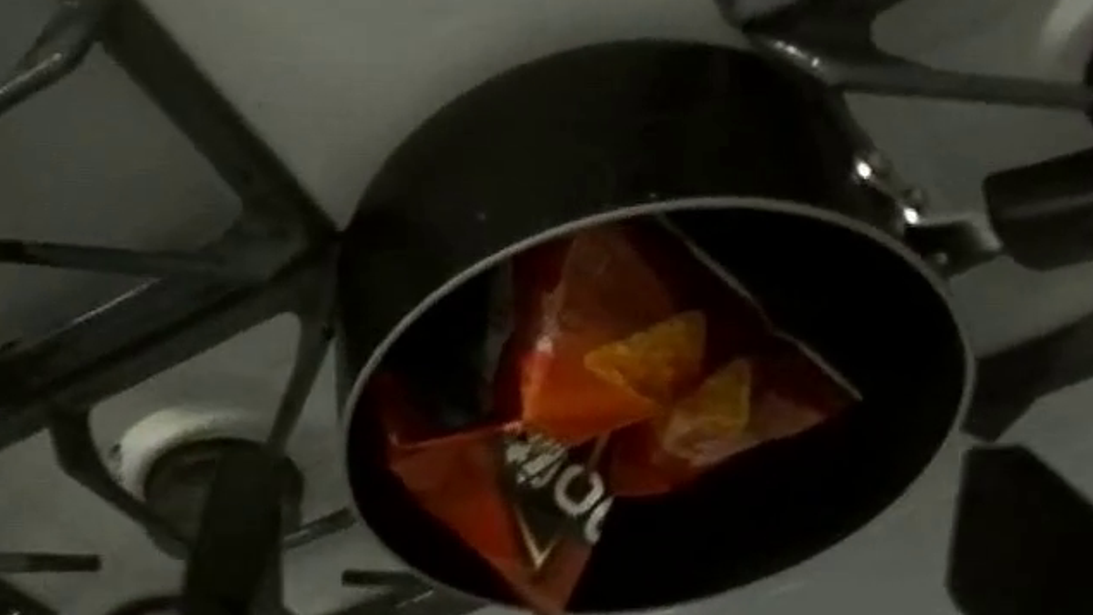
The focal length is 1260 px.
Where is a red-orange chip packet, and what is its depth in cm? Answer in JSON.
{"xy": [651, 374], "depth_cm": 34.7}
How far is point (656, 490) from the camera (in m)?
0.407
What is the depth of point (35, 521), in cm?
54.0
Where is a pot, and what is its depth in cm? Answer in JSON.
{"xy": [636, 130], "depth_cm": 33.1}
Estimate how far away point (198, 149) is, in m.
0.398
